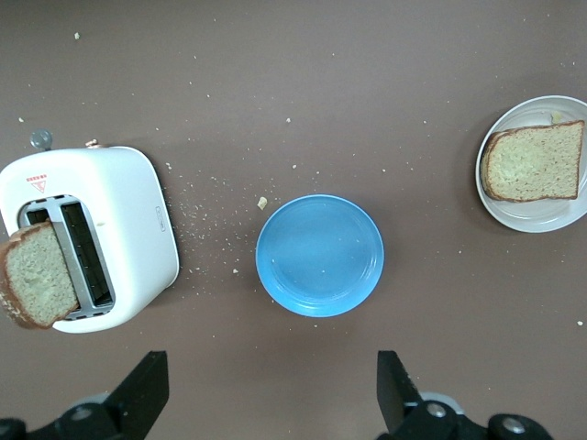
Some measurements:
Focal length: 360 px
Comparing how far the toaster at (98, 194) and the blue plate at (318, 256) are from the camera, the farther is the blue plate.
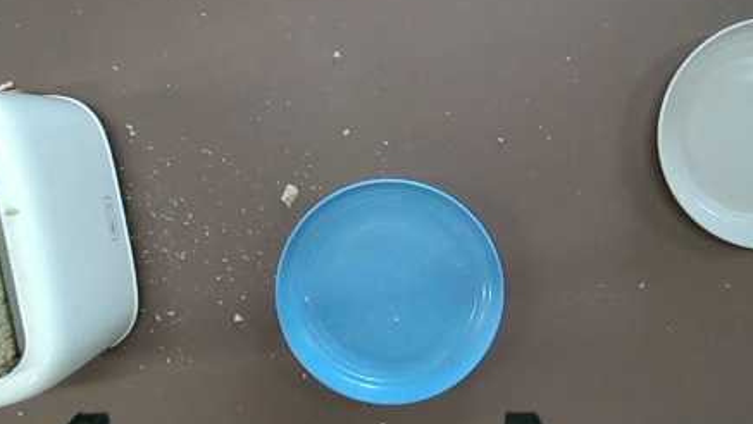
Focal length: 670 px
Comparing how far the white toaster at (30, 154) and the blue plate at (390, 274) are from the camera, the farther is the blue plate.
